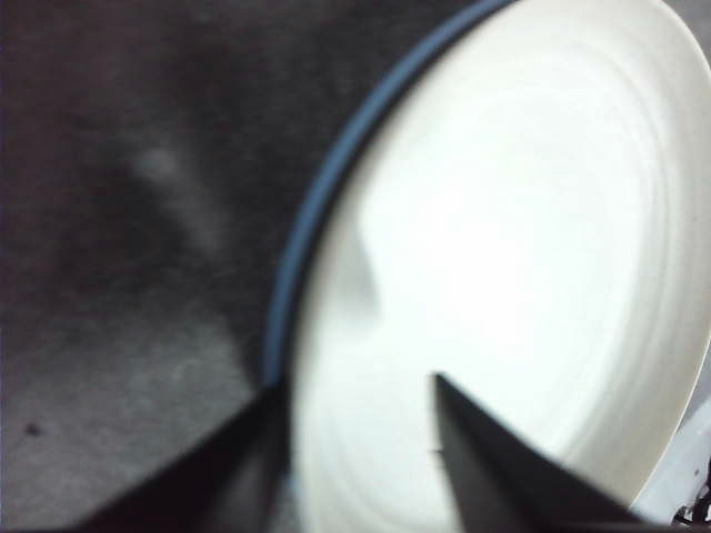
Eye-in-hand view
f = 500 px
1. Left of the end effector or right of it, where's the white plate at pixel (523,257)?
Right.
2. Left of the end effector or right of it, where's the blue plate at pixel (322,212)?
Left.
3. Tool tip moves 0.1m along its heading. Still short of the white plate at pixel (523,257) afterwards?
No.
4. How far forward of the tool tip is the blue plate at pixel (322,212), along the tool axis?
2.9cm.
